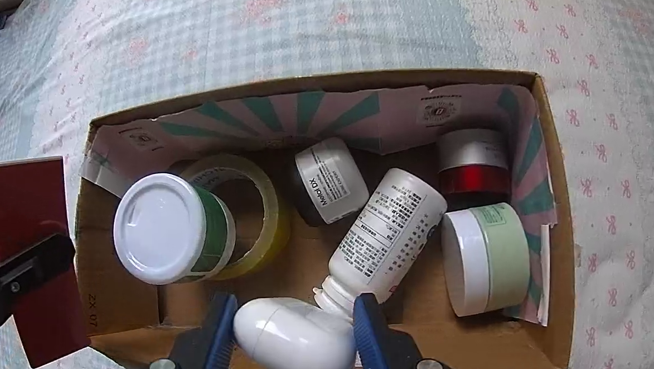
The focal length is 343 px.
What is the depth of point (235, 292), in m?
0.275
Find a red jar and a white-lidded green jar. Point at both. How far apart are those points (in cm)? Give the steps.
Red jar: at (474, 165), depth ≈ 19.3 cm
White-lidded green jar: at (165, 225), depth ≈ 19.5 cm
Offset across the image ≈ 19.5 cm
Depth offset = 19.5 - 19.3 = 0.2 cm
Straight-line distance = √(offset across the image² + depth offset²) = √(19.5² + 0.2²) = 19.5 cm
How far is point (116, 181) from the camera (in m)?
0.247
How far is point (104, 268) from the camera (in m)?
0.235
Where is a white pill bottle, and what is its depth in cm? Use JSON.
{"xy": [387, 237], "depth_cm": 20.4}
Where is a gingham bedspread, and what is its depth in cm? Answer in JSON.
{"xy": [293, 1], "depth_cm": 29.4}
